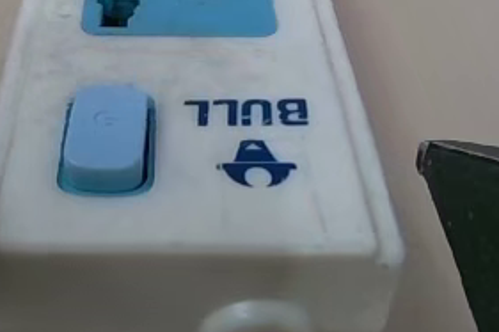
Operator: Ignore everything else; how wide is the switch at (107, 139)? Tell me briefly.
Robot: Edge to edge, the switch at (107, 139) spans 12 millimetres.
